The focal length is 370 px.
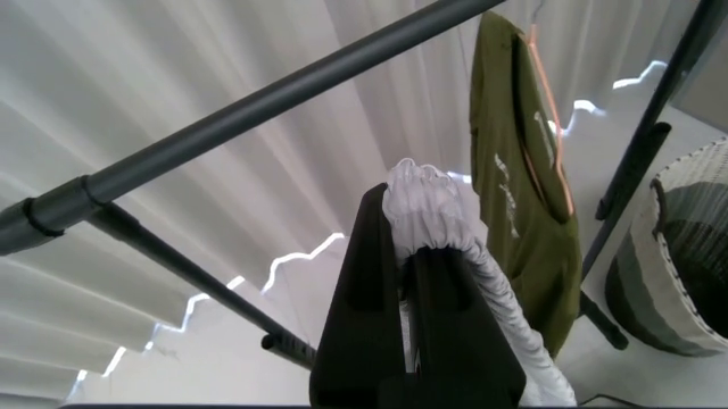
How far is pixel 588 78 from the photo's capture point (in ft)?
4.653

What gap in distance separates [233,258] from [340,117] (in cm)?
66.2

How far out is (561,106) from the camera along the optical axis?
1.455 m

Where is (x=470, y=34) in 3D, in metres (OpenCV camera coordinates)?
(0.309, -0.501, 1.051)

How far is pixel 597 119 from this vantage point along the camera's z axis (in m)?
1.558

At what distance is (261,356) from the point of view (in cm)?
134.6

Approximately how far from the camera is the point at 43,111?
718 mm

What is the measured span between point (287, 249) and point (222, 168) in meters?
0.514

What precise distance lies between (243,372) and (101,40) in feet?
3.716

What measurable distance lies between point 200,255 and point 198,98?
614 mm

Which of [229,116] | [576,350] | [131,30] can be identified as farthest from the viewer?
[576,350]

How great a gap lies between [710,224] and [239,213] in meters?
1.431

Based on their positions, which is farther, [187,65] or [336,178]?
[336,178]

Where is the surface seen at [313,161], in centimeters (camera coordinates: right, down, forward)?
(-16.1, -14.7, 118.7)

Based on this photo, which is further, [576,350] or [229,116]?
[576,350]

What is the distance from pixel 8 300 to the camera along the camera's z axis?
1.044 meters

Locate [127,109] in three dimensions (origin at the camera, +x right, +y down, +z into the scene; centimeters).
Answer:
(-52.7, -21.9, 80.7)

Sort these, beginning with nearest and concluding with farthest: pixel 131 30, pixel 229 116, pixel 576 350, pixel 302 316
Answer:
pixel 229 116 → pixel 131 30 → pixel 576 350 → pixel 302 316

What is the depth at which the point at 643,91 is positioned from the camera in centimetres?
157.7

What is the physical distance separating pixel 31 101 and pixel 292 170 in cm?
65.5

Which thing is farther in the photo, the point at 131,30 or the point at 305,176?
the point at 305,176

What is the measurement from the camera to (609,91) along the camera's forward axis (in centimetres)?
148.6

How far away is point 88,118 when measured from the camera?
77.6cm
